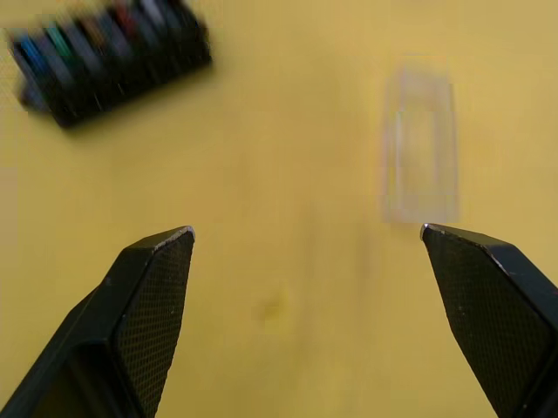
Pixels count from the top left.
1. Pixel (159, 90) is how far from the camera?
192 mm.
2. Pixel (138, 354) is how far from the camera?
63 mm.
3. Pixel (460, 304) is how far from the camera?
83 mm.
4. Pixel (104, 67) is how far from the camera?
169 mm.
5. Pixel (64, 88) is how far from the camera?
164 mm.
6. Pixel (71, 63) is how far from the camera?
165 mm.
